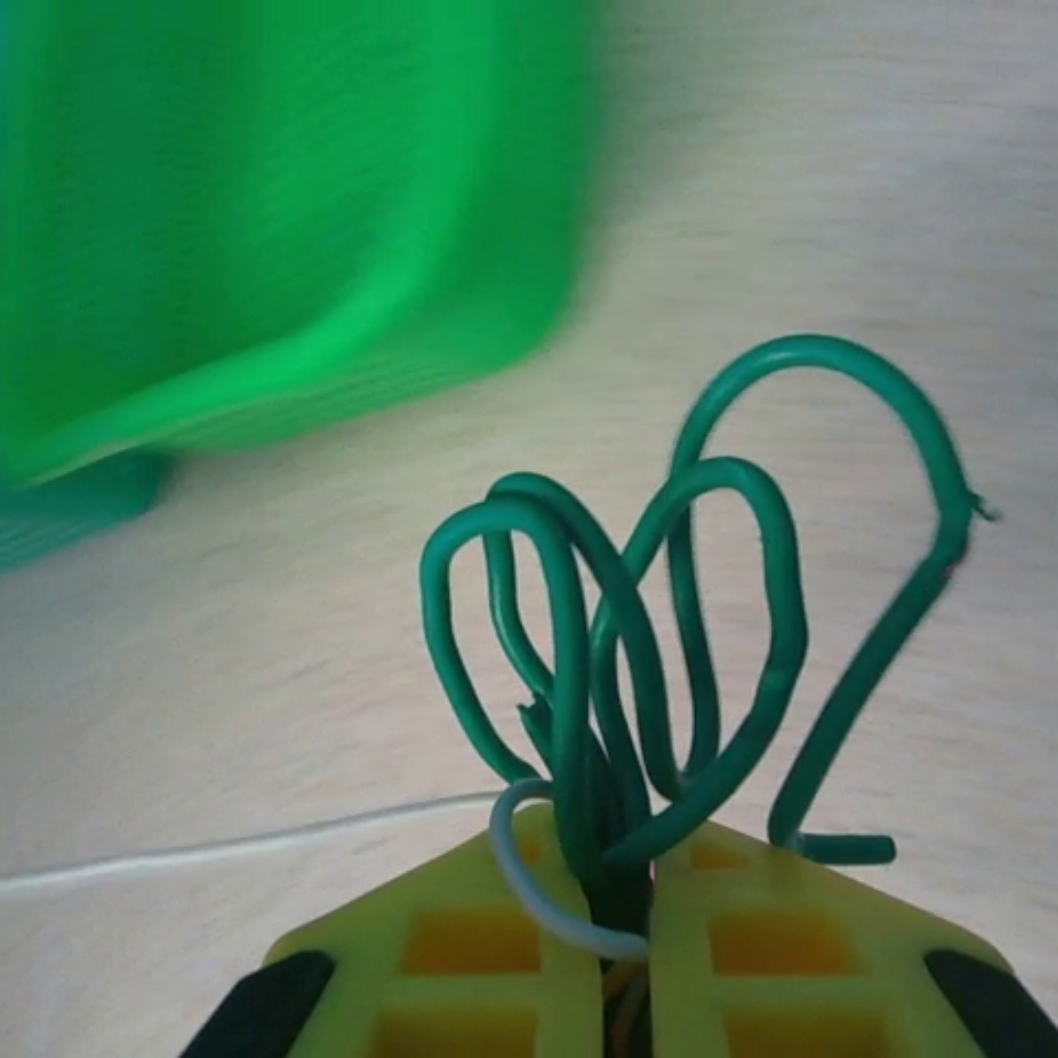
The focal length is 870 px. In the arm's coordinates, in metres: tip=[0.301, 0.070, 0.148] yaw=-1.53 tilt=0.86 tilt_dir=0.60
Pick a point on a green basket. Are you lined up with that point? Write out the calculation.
Green basket: at (281, 219)
Where the gripper would land, going straight down: (932, 794)
Offset right in the image ≈ -0.260 m
Offset up in the image ≈ 0.248 m
Image right, in the arm's axes = (cos(yaw), sin(yaw)) = (cos(-1.53), sin(-1.53)) = (0.041, -0.999)
Image up, in the arm's axes = (-sin(yaw), cos(yaw)) = (0.999, 0.041)
Move = offset right × image right + offset up × image up = -0.260 × (0.041, -0.999) + 0.248 × (0.999, 0.041) = (0.237, 0.270) m
Goal = tip + move = (0.301, 0.070) + (0.237, 0.270) = (0.538, 0.340) m
Length of the move = √(0.237² + 0.270²) = 0.359 m
Lined up (within 0.02 m)? 0.359 ≥ 0.02, so no
